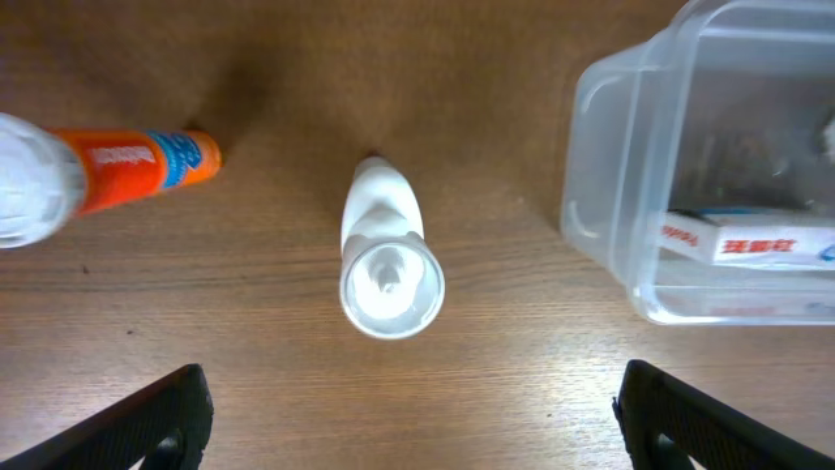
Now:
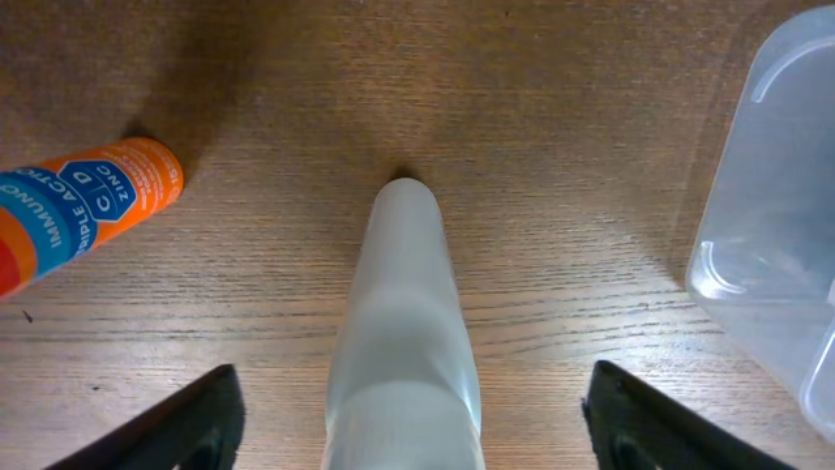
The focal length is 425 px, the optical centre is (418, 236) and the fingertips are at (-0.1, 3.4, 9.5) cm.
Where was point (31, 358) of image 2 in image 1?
[80, 307]
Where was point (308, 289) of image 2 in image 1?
[305, 242]
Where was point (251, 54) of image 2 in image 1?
[274, 79]
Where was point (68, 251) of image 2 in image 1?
[177, 177]
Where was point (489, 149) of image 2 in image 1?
[428, 141]
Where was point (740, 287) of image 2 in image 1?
[596, 233]
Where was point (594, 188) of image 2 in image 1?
[496, 167]
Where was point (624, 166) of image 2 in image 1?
[513, 153]
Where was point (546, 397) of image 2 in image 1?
[478, 326]
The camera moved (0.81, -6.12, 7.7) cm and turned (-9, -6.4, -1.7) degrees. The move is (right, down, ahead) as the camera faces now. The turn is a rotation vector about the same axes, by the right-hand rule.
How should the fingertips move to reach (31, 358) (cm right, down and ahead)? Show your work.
Match in image 1: (80, 307)
Lens distortion: small
Corrected for the turn = (80, 307) rotated by (9, 6.4, 1.7) degrees = (154, 228)
Shift in y = 228 − 358 = -130 px
Pixels from centre = 228 − 236 = -8 px
Depth = (focal length × move down − pixels from centre × move ahead) ÷ shift = (425 × (-6.12) − (-8) × 7.7) ÷ (-130) = (-2601 − (-61.6)) ÷ (-130) = -2539.4 ÷ (-130) = 19.5 cm
Right of the camera ≈ -18.0 cm
Down from the camera ≈ 5.7 cm
Offset = (right, down, depth) − fingertips = (-18.0, 5.7, 19.5) − (-0.1, 3.4, 9.5) = (-17.9, 2.3, 10.0) cm
Between the fingers? no
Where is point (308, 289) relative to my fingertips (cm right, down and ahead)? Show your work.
Match in image 1: (305, 242)
Lens distortion: small
Corrected for the turn = (305, 242) rotated by (9, 6.4, 1.7) degrees = (355, 173)
Shift in y = 173 − 289 = -116 px
Pixels from centre = 173 − 236 = -63 px
Depth = (focal length × move down − pixels from centre × move ahead) ÷ shift = (425 × (-6.12) − (-63) × 7.7) ÷ (-116) = (-2601 − (-485.1)) ÷ (-116) = -2115.9 ÷ (-116) = 18.2 cm
Right of the camera = (x − centre x) × depth ÷ focal length = (308 − 418) × 18.2 ÷ 425 = -4.7 cm
Down from the camera = (y − centre y) × depth ÷ focal length = (289 − 236) × 18.2 ÷ 425 = 2.3 cm
Offset = (right, down, depth) − fingertips = (-4.7, 2.3, 18.2) − (-0.1, 3.4, 9.5) = (-4.6, -1.1, 8.7) cm
Between the fingers? no
